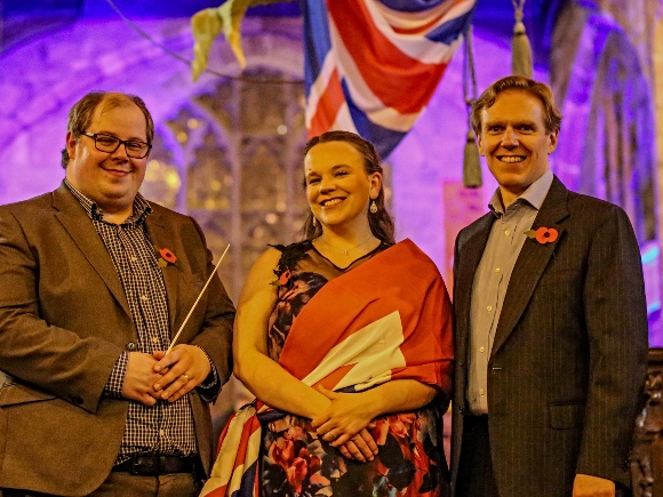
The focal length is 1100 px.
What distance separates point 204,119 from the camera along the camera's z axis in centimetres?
987

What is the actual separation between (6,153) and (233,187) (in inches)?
77.3

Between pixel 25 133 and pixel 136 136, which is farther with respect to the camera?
pixel 25 133

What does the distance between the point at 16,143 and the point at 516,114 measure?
7.55 metres

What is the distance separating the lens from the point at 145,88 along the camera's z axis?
31.9 ft

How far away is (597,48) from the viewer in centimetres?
855

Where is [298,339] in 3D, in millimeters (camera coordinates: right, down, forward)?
(-79, 223, 2691)

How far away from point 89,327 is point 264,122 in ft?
23.9

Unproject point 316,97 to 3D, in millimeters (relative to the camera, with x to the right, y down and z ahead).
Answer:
(-83, -812, 5932)

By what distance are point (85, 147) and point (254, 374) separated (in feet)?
2.37

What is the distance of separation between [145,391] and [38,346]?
0.89 ft

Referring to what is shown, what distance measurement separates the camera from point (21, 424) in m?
2.60

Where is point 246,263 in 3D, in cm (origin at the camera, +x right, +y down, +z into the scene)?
(-74, 13, 958)

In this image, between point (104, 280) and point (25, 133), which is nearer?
point (104, 280)

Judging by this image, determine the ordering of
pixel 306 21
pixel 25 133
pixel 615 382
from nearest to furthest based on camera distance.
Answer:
pixel 615 382 → pixel 306 21 → pixel 25 133

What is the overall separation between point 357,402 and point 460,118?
7327 mm

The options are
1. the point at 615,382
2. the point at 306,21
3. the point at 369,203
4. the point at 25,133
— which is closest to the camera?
the point at 615,382

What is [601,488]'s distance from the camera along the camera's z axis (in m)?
2.41

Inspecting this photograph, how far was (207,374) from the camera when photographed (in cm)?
275

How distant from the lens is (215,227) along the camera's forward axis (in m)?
9.70

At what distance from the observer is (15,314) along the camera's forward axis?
8.52 ft

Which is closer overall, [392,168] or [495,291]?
[495,291]

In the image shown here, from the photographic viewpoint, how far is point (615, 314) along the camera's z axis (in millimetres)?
2495
